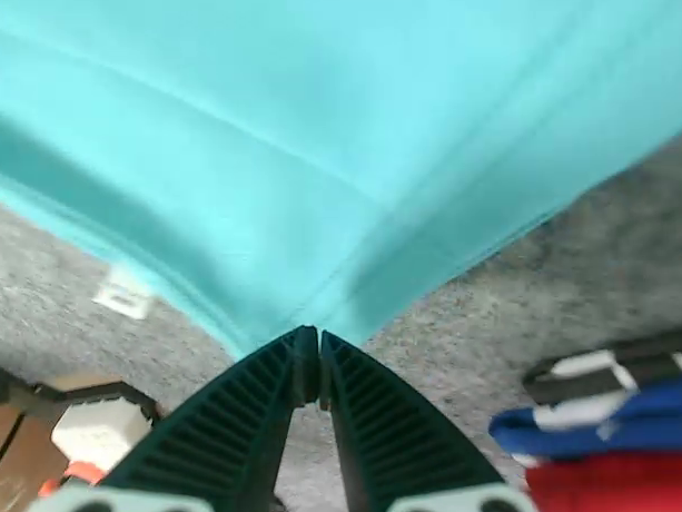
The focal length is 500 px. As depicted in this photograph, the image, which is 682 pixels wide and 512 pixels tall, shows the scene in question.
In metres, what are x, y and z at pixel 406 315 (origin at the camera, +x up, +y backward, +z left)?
(-0.017, -0.145, -0.019)

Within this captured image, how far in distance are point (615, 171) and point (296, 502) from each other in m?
0.248

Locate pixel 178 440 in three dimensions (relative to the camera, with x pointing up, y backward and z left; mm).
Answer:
(-32, -89, 28)

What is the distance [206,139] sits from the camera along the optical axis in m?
0.120

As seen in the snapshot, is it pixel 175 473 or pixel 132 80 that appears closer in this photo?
pixel 175 473

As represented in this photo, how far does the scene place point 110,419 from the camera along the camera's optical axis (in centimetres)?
23.4

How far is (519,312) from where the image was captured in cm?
13.2

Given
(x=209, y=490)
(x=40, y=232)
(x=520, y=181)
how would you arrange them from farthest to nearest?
(x=40, y=232)
(x=520, y=181)
(x=209, y=490)

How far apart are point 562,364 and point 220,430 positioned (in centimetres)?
9.6

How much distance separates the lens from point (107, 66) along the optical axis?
0.114 meters

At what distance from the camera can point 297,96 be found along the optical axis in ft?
0.346

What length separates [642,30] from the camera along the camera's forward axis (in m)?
0.080

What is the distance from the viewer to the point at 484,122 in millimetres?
101

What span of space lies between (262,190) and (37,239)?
92 millimetres

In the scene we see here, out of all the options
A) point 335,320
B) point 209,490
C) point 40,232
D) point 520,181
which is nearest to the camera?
point 209,490

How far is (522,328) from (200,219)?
92mm

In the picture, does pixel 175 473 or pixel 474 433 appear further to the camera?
pixel 474 433

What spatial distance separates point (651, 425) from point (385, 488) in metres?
0.074

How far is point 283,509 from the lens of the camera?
288 millimetres

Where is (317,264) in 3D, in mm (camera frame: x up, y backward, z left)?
(-2, -133, 6)

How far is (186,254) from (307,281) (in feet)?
0.114

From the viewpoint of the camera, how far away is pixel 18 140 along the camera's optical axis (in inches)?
4.95

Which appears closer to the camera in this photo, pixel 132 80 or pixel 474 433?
pixel 132 80
